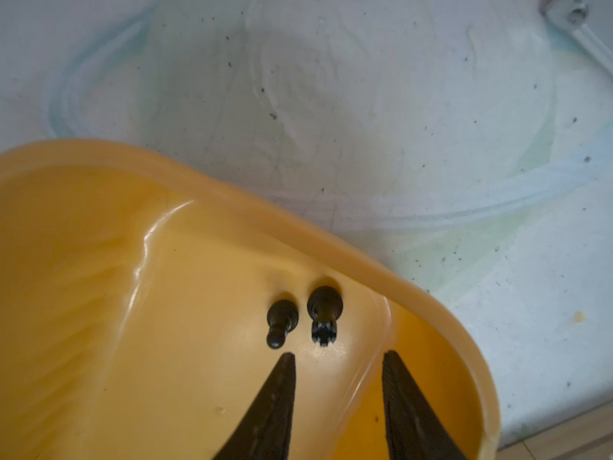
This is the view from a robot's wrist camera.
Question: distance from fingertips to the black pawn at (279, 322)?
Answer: ~40 millimeters

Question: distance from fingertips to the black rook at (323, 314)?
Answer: ~23 millimeters

